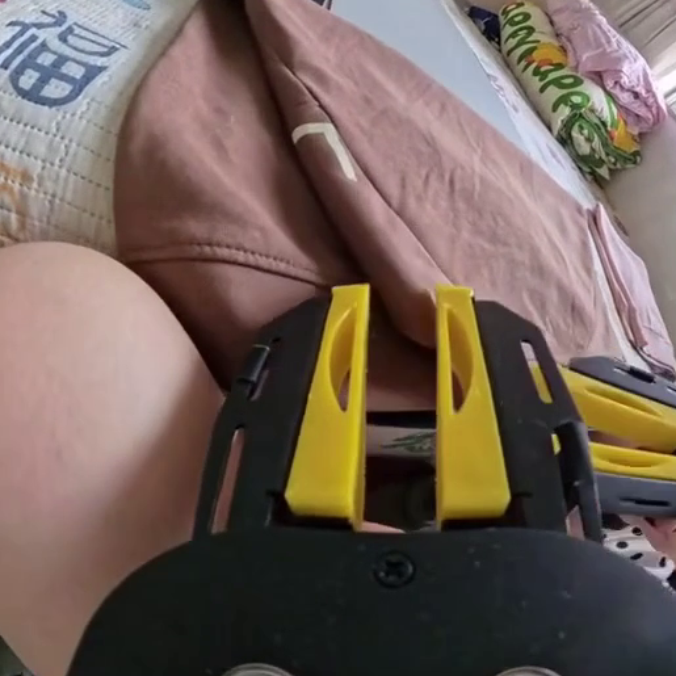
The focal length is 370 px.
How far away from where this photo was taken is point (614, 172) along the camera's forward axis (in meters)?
1.98

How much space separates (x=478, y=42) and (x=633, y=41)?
1728 mm

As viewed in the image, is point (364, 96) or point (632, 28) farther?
point (632, 28)

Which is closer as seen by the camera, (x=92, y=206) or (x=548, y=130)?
(x=92, y=206)

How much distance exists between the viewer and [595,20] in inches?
54.45

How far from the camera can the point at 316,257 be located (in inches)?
10.50

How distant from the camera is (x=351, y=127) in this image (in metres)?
0.32

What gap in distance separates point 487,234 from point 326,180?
0.21 metres

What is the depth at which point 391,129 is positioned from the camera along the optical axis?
36.2cm

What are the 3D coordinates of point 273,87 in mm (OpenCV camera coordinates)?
(-72, -240, 308)

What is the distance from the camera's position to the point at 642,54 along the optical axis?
1.64 metres

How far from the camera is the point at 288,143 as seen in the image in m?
0.30

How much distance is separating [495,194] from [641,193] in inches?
94.59

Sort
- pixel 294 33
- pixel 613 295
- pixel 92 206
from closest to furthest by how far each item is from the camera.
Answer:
pixel 92 206 < pixel 294 33 < pixel 613 295

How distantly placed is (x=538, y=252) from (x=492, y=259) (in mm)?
118

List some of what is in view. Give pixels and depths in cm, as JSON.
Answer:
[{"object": "pink cloth", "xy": [399, 163], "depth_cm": 34.3}]

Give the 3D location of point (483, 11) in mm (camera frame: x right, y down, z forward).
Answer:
(1066, -2580, 2017)

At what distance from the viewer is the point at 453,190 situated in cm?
38.0
